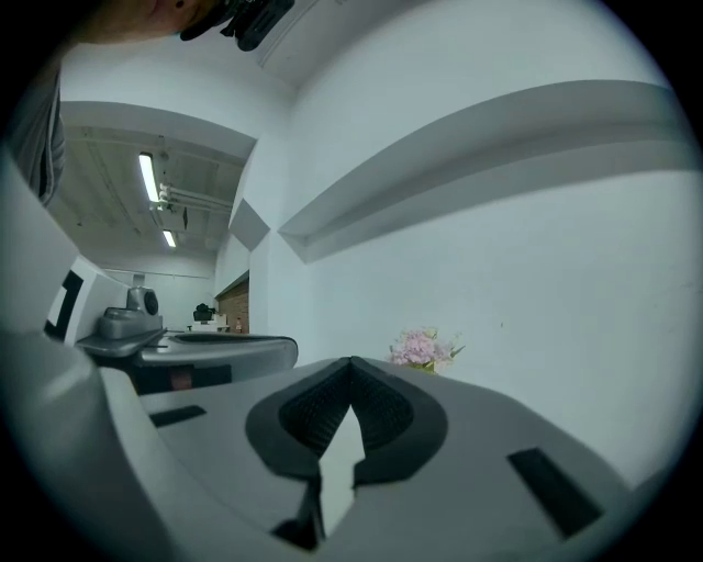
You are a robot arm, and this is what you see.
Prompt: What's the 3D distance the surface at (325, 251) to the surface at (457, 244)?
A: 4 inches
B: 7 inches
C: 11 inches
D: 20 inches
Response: D

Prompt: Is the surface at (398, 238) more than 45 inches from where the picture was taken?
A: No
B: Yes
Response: A

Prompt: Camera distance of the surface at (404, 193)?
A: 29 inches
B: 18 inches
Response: B

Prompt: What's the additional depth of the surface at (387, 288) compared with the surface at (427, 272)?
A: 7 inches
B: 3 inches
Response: B

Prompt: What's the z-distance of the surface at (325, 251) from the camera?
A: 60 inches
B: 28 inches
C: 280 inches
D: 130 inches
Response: B

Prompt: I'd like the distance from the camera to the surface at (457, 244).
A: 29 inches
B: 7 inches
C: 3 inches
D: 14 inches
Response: D

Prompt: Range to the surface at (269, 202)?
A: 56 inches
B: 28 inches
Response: B

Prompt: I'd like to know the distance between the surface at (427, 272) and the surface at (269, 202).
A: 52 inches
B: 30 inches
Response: B

